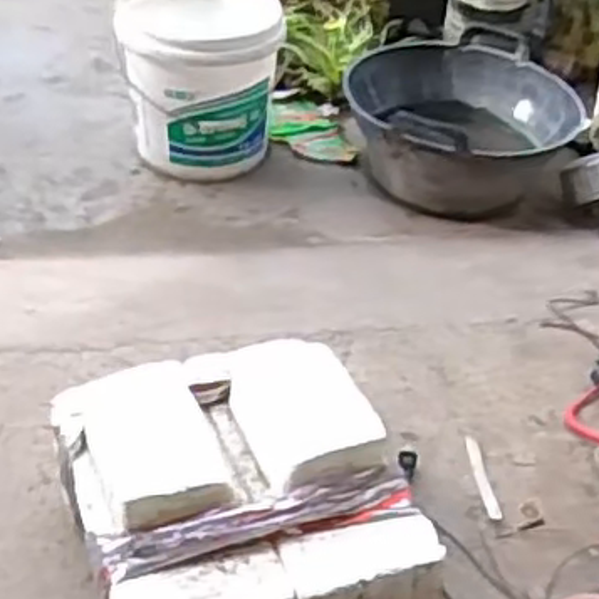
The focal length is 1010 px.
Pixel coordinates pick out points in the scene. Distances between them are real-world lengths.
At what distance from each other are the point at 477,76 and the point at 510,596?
3.193ft

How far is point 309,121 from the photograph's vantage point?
1.693 m

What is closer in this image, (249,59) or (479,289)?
(479,289)

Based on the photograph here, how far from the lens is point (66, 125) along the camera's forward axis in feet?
5.381

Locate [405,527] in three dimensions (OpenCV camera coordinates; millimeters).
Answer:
(85, 184, 811)

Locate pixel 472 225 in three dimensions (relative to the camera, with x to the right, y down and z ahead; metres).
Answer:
(0.261, -0.111, 1.521)

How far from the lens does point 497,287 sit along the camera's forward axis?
4.243ft

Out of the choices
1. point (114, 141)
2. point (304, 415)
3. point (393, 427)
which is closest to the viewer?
point (304, 415)

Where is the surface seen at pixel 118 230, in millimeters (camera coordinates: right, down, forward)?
(-254, -96, 1434)

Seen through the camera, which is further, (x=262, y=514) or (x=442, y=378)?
(x=442, y=378)

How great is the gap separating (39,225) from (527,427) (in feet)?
2.447

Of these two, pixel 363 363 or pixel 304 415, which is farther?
pixel 363 363

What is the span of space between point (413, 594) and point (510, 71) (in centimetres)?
106.0

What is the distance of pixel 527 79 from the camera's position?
5.294ft

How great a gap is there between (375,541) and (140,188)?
877mm

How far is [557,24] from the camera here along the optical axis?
70.28 inches

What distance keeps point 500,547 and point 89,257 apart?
2.193 ft

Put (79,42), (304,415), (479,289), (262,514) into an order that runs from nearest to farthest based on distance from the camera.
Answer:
(262,514) → (304,415) → (479,289) → (79,42)

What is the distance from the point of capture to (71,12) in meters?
2.002

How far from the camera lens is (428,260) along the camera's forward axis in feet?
4.454

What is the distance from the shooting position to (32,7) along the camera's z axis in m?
2.005

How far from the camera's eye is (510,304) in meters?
1.264

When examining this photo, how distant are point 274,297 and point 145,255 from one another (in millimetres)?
193
